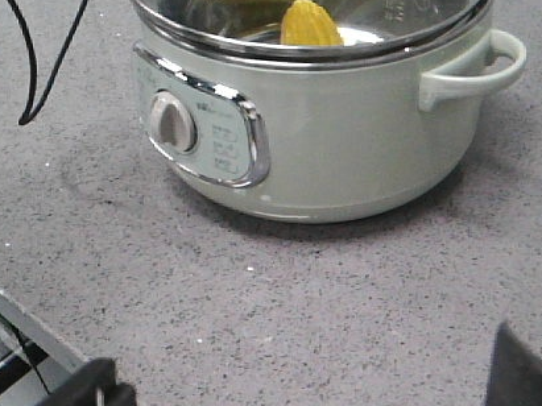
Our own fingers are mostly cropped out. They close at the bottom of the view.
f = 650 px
> How far above or below the gripper's pointing line does the corn near column 307, row 25 sit in the in-hand camera?
(1) 4 cm down
(2) 4 cm up
(2)
> Gripper pointing at the round knob near column 170, row 119 with under 3 cm of offset from its axis?
(1) No
(2) Yes
(1)
> Would the hand remain short of the round knob near column 170, row 119 following a 70 cm forward move along its axis?
(1) No
(2) Yes
(1)
> my fingertips and the pot handle: how far apart?
(1) 43 cm
(2) 19 cm
(3) 64 cm
(4) 28 cm
(4)
> Would a 20 cm advance of the TCP along its approach vector fall short of the corn near column 307, row 25?
(1) Yes
(2) No
(1)
